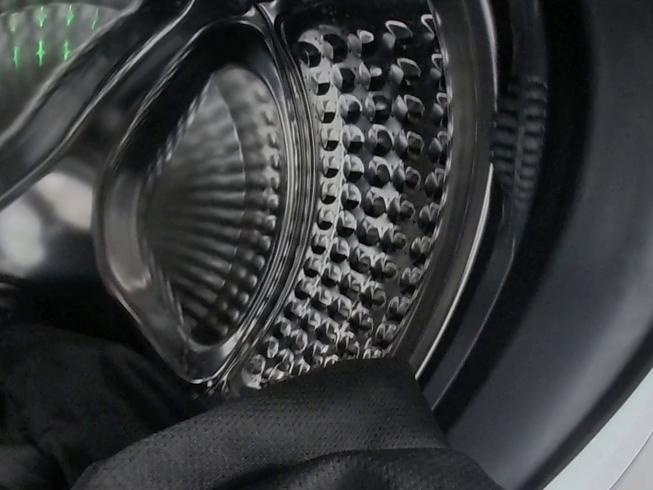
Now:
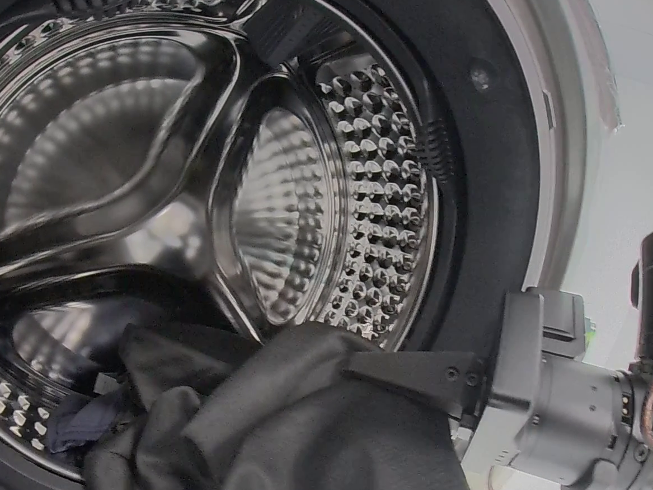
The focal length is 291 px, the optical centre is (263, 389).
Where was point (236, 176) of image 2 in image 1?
[157, 148]
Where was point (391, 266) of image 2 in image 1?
[356, 295]
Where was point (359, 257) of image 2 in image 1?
[315, 278]
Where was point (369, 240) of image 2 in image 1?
[331, 258]
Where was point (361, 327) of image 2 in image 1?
[307, 365]
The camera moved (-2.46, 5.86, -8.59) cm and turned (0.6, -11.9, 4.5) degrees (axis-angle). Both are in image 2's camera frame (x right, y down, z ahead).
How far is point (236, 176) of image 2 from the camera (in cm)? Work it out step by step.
In image 1: (157, 148)
Lens distortion: too large to triangulate
Estimated depth ≈ 27.1 cm
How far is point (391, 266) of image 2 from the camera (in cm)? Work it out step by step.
In image 1: (356, 295)
Lens distortion: too large to triangulate
Estimated depth ≈ 33.4 cm
